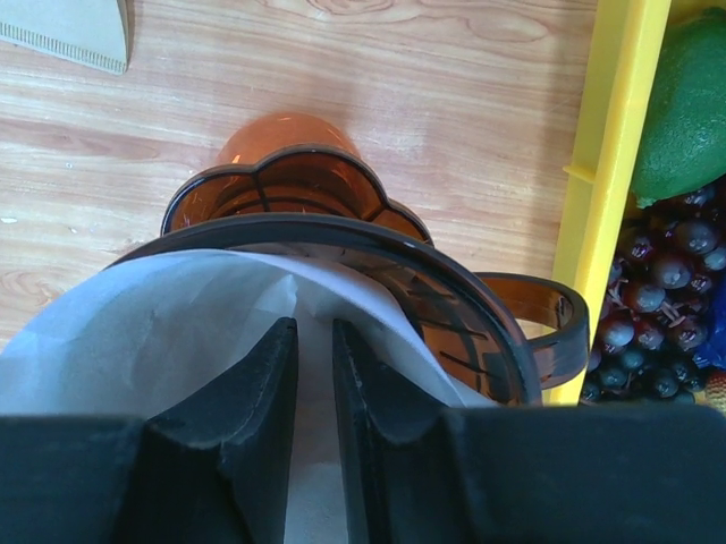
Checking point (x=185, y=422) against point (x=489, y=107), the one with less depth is point (x=185, y=422).
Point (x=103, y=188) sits 27.1 cm from the camera.
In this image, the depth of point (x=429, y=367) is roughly 10.6 cm.
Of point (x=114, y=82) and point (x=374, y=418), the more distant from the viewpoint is point (x=114, y=82).
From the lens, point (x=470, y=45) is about 26.4 cm away.
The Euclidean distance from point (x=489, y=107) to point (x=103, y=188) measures 22.7 cm.
